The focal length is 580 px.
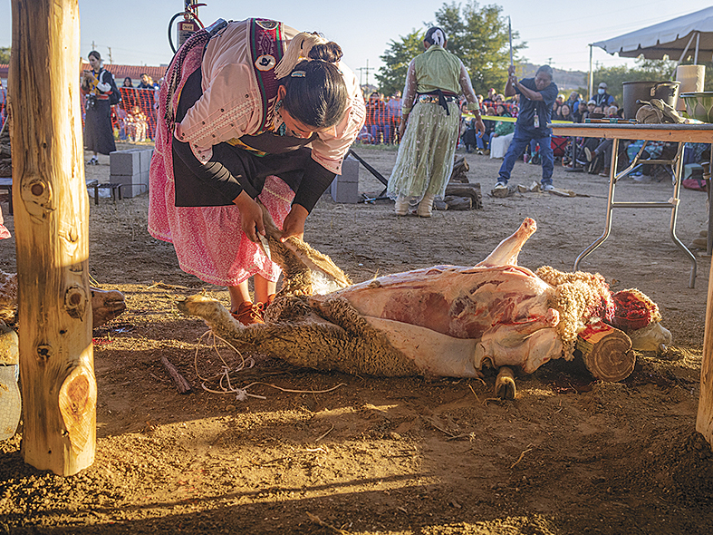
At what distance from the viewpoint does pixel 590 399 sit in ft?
8.26

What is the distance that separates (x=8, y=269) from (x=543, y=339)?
12.4 ft

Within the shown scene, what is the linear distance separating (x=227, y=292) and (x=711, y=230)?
4.12 m

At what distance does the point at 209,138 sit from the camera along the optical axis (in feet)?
8.58

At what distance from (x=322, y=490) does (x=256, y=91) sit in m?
1.66

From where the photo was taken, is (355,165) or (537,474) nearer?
(537,474)

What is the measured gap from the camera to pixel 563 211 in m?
8.03

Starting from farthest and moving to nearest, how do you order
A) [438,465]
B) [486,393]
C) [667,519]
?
1. [486,393]
2. [438,465]
3. [667,519]

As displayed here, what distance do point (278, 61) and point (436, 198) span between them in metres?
5.38

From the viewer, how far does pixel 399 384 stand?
265 centimetres

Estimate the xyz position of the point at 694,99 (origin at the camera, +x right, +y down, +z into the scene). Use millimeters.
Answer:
(2024, -1007, 3440)

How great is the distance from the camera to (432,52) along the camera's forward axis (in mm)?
6630

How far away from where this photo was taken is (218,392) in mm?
2556

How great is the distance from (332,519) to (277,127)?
73.7 inches

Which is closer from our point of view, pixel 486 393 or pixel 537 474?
pixel 537 474

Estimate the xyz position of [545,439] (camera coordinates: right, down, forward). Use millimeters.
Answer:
(721, 653, 2196)

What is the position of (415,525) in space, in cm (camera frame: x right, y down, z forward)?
(17, 74, 167)

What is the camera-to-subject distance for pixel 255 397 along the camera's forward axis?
8.23 feet

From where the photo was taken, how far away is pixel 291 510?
174 cm

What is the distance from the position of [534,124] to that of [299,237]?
7.03m

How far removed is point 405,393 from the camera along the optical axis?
2.57 m

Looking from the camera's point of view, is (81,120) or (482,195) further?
(482,195)

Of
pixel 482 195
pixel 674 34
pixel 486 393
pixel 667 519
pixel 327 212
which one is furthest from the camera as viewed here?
pixel 674 34
